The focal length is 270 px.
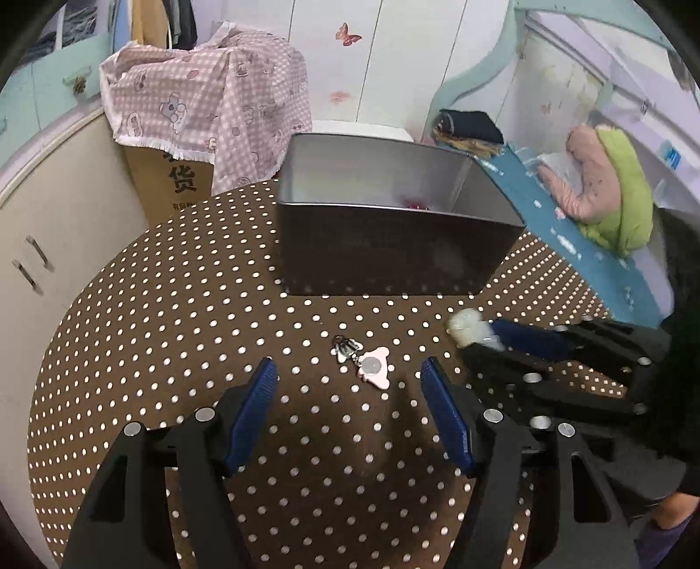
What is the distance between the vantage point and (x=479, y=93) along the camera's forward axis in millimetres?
1057

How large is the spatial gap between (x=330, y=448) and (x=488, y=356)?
0.315 feet

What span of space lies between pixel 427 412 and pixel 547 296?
0.166 m

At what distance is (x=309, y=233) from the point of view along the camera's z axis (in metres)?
0.128

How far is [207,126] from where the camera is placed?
0.525 m

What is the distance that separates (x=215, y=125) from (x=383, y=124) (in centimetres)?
104.3

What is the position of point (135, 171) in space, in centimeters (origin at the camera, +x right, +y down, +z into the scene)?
(-73.3, -41.6, 63.1)

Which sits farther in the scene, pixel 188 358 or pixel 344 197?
pixel 344 197

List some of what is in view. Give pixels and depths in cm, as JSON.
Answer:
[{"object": "pink charm", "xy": [374, 368], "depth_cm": 13.9}, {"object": "pink checked cloth", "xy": [210, 101], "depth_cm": 47.9}, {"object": "dark metal box", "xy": [394, 245], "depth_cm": 13.9}]

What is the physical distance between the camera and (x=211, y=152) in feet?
1.843

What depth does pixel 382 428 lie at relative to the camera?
0.413 feet

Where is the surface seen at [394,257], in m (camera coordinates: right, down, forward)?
(0.024, -0.020, 0.147)

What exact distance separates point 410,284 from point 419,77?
1443mm

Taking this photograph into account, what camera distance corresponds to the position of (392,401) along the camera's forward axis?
5.32 inches

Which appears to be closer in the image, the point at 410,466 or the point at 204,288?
the point at 410,466

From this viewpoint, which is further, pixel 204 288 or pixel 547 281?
pixel 547 281

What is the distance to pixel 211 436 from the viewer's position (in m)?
0.063

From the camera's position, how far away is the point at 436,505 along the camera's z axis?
3.98 inches
